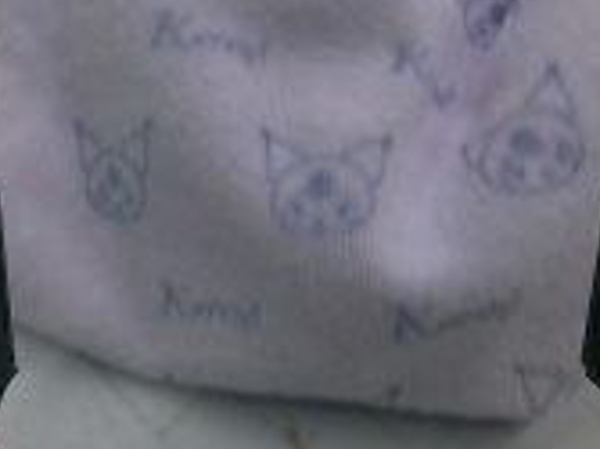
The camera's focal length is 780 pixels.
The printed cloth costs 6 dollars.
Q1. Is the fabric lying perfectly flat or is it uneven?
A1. It is uneven, with soft bumps and dips.

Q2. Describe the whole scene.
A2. A pale lilac-grey fabric fills most of the view, printed with dark outlines of pointy-eared cartoon faces and words between them. Its lower edge runs across a pale surface at the bottom, and dark shapes show at the left and right edges. The picture is dim and blurry.

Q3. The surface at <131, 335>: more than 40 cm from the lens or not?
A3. no

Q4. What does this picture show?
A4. It shows a close-up of a pale purplish-grey cloth printed with cartoon faces with pointed ears and some blurry lettering.

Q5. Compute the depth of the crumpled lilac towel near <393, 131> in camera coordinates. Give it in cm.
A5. about 17.2 cm

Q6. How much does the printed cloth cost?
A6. 6 dollars

